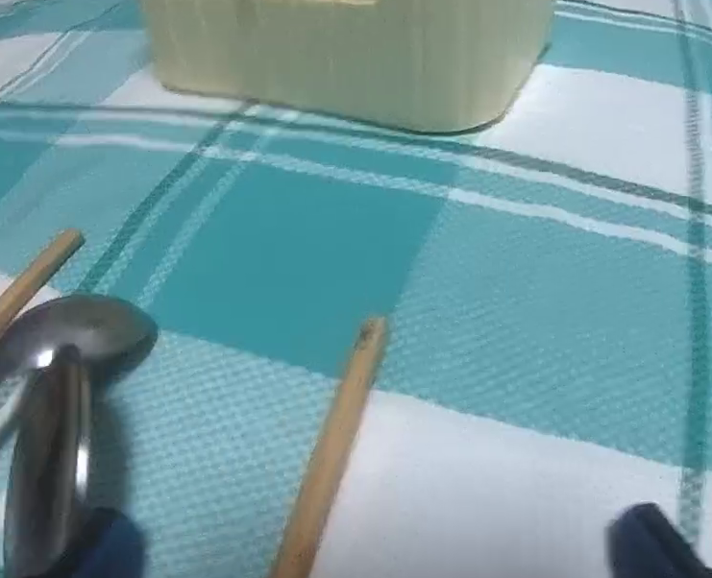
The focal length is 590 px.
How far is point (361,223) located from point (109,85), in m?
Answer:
The distance is about 0.167 m.
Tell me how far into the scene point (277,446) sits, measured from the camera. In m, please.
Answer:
0.125 m, roughly.
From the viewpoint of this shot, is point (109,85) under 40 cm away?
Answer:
yes
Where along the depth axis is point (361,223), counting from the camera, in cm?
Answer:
It's roughly 17.1 cm from the lens.
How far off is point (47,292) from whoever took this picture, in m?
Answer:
0.163 m, roughly.
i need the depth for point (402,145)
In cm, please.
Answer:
Estimated at 19.4 cm.
